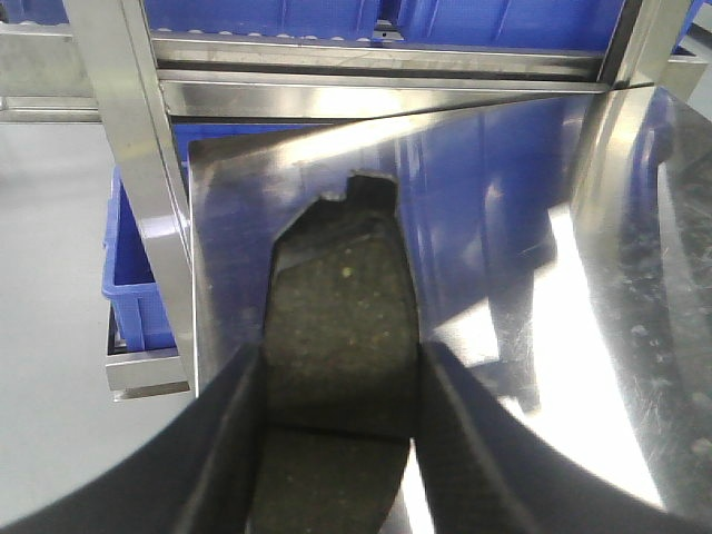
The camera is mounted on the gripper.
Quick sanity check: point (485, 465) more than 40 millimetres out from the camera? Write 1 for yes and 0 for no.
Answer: 1
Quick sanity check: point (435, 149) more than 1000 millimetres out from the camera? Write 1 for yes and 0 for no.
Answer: 0
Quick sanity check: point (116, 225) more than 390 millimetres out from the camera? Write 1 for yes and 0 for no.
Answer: 1
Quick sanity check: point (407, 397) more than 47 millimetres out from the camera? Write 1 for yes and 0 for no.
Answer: 1
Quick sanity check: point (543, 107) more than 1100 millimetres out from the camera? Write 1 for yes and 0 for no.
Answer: 0
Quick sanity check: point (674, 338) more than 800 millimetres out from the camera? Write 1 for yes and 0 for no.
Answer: 0
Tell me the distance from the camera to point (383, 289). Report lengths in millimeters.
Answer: 111
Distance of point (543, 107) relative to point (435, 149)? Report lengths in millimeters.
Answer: 178
